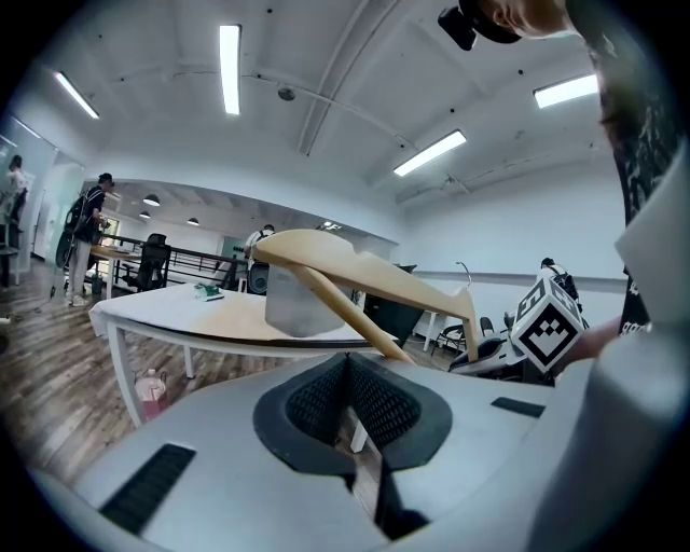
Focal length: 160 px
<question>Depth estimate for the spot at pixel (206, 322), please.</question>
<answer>Approximately 49.5cm.</answer>
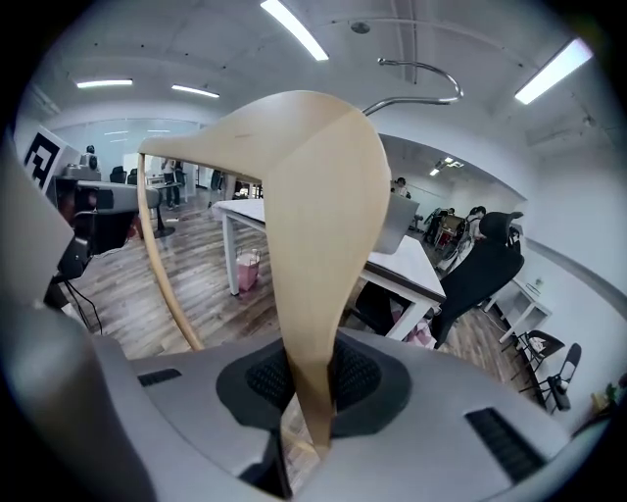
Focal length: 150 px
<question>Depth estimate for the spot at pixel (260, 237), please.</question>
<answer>Approximately 246.2cm.</answer>
